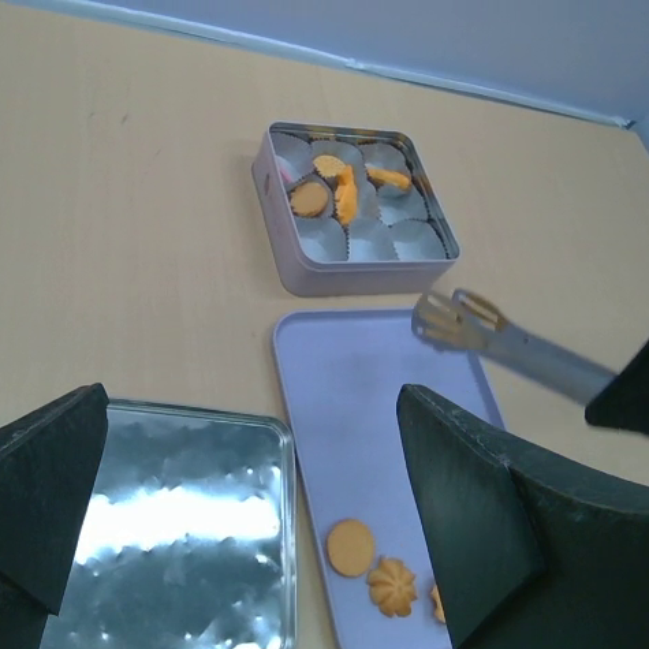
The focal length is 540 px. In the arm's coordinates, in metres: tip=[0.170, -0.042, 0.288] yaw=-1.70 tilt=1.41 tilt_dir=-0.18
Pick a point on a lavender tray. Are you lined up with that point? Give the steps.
Lavender tray: pixel (346, 361)
Going straight down, the gripper lands at: (154, 541)
Gap right in the picture ≈ 0.162 m
Gap up in the picture ≈ 0.167 m
Picture right, in the arm's axes = (cos(yaw), sin(yaw)) = (cos(-1.70), sin(-1.70)) = (-0.129, -0.992)
Picture up, in the arm's axes = (-sin(yaw), cos(yaw)) = (0.992, -0.129)
Move = gap right · picture right + gap up · picture up = 0.162 · (-0.129, -0.992) + 0.167 · (0.992, -0.129) = (0.145, -0.182) m
Goal = tip + move = (0.170, -0.042) + (0.145, -0.182) = (0.315, -0.224) m
Length of the move = √(0.145² + (-0.182)²) = 0.233 m
Lined up (within 0.02 m)? 0.233 ≥ 0.02, so no
